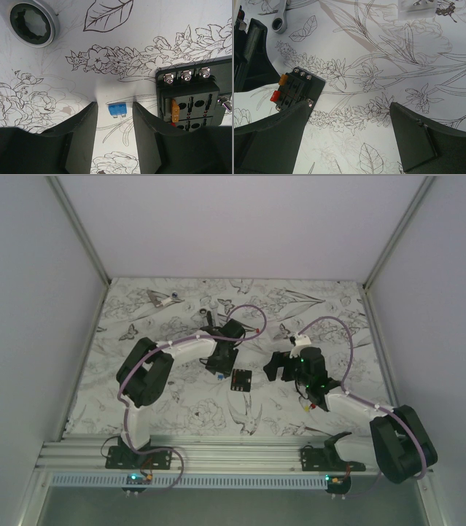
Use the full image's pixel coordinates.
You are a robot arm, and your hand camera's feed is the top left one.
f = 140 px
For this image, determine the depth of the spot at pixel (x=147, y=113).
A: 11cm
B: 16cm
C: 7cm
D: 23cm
A: 11cm

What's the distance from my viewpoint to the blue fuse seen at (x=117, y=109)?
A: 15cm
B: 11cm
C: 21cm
A: 15cm

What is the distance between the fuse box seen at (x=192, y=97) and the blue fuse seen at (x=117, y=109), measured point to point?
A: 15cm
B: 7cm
B: 7cm

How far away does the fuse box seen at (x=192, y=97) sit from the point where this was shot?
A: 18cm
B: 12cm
B: 12cm

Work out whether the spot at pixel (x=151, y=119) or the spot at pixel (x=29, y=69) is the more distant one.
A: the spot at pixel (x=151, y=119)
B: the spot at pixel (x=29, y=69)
B: the spot at pixel (x=29, y=69)

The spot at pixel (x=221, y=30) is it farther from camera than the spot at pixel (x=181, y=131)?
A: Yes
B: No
A: Yes

